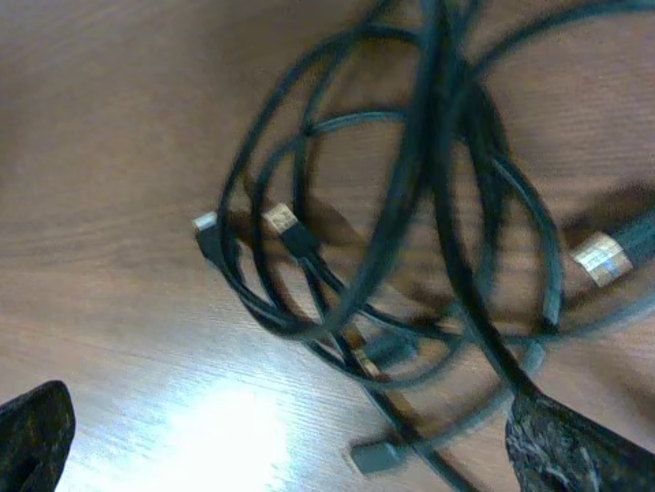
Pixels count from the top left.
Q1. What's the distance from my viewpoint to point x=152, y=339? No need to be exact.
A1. 0.29 metres

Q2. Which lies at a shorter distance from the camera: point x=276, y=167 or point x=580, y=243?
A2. point x=580, y=243

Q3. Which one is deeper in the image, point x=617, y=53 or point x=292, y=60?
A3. point x=292, y=60

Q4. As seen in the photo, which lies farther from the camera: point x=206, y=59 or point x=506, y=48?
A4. point x=206, y=59

